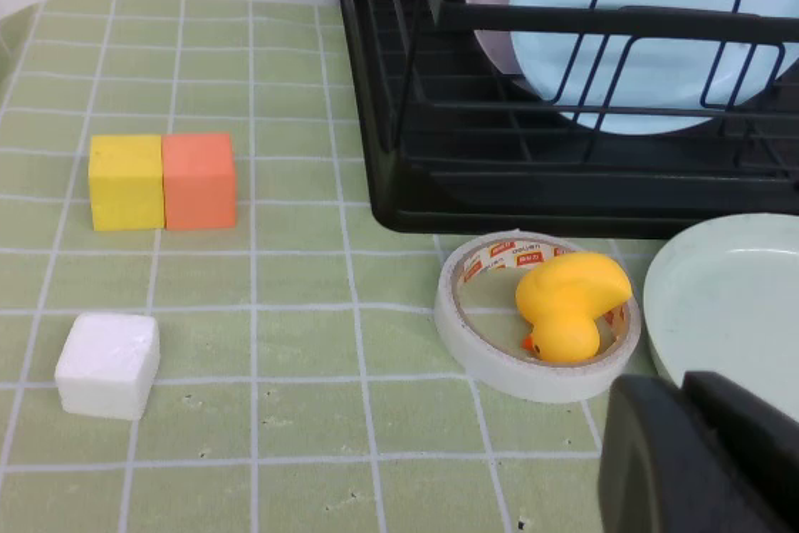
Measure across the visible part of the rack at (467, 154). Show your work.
Physical size ≈ 27.9 cm
Edges: (349, 47), (782, 60)
Size in pixels = √((782 - 349)² + (60 - 47)²) = 433 px
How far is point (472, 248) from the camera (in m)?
0.447
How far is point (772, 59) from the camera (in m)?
0.491
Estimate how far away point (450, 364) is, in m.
0.405
